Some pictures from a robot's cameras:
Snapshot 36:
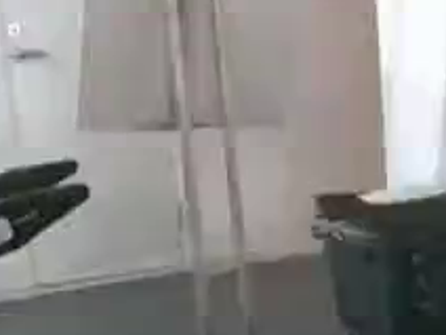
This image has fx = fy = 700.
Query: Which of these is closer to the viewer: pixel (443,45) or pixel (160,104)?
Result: pixel (160,104)
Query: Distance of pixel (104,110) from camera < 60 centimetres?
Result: no
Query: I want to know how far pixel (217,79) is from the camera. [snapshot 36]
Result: 159 centimetres
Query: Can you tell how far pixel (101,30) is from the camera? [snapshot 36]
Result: 142 centimetres
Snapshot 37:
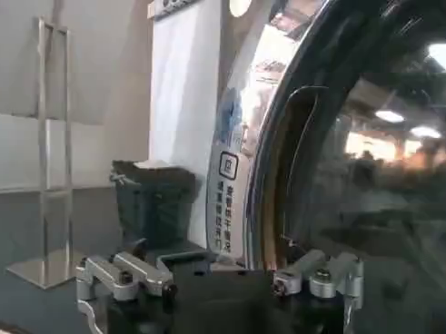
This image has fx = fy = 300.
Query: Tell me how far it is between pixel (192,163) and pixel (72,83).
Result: 71 centimetres
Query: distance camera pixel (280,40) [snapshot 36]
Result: 166 centimetres
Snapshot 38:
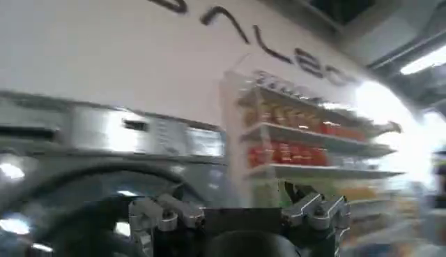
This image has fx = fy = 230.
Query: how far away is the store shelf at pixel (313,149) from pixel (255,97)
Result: 78 centimetres
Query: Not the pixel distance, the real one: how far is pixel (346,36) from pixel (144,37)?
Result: 401 centimetres
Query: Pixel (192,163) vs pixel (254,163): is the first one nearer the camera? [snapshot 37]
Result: no
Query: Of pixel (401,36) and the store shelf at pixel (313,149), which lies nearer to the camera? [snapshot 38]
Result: the store shelf at pixel (313,149)
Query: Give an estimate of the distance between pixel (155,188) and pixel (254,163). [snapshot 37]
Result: 133 centimetres
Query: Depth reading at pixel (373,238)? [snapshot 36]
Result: 169 centimetres
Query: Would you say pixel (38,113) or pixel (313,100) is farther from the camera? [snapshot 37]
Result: pixel (38,113)
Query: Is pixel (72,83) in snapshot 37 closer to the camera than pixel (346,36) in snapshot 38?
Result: yes
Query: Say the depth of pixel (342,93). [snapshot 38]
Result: 391 centimetres
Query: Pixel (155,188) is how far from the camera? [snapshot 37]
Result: 153 centimetres
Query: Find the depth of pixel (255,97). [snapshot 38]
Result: 194 centimetres
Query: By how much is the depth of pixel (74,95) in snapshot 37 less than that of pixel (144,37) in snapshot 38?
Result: 60 centimetres
